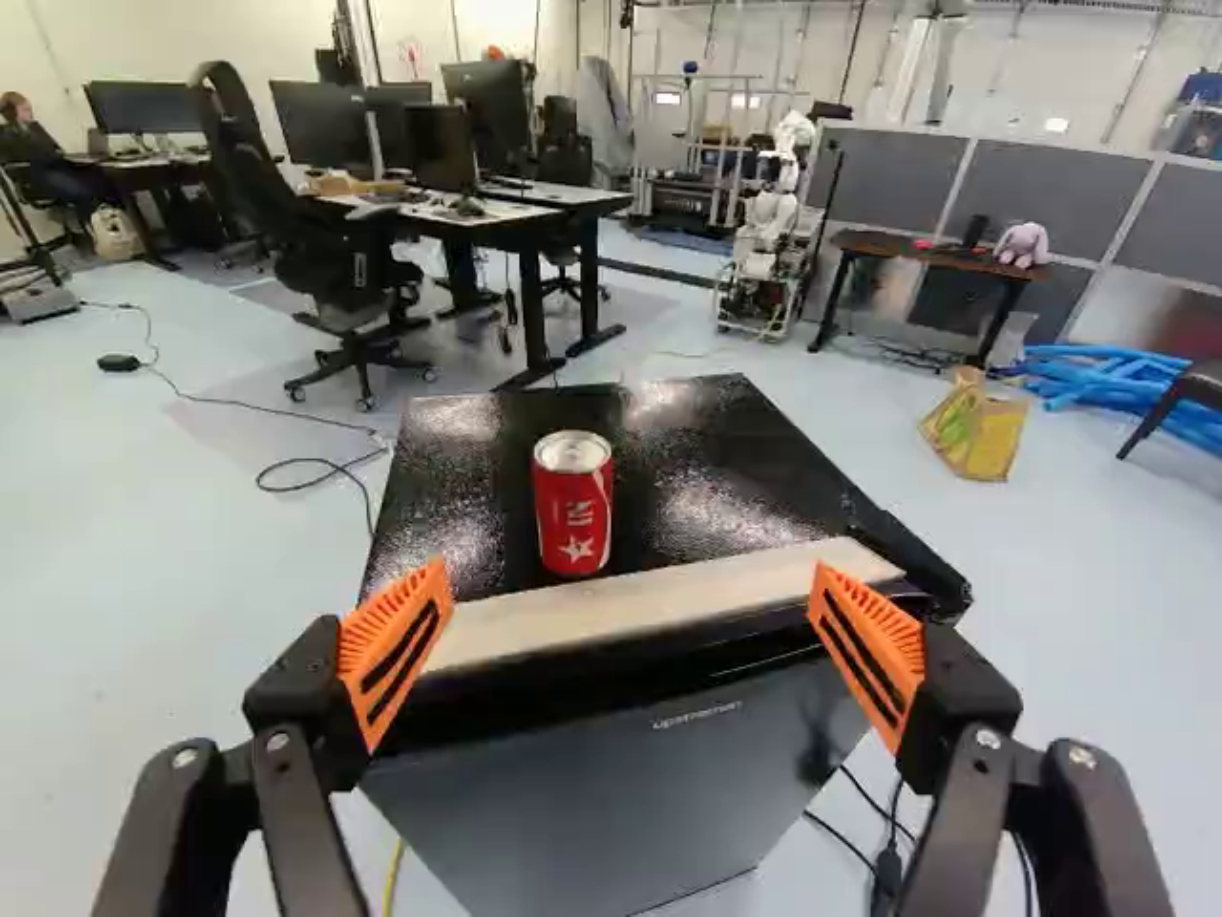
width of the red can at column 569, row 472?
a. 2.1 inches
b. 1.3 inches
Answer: a
